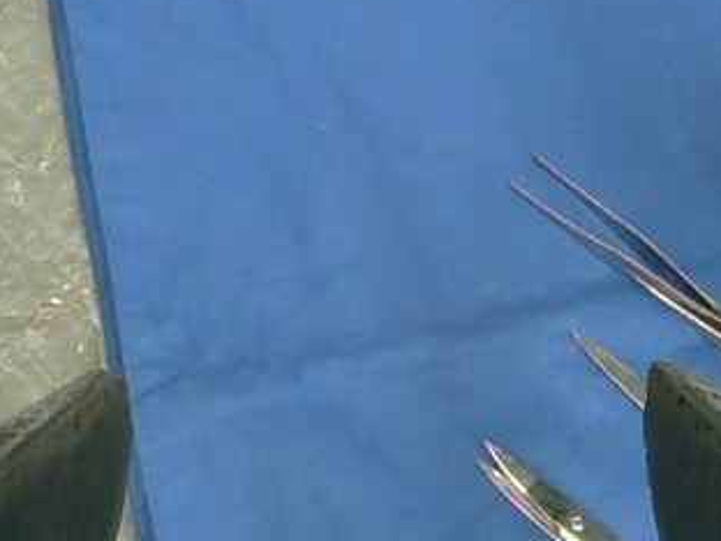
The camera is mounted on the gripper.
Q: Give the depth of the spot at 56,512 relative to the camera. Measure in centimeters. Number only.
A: 11.6
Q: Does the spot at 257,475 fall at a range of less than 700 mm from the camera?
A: yes
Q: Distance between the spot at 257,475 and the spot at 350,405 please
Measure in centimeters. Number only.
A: 4.4
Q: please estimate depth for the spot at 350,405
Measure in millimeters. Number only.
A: 385
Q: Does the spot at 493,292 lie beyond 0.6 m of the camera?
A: no
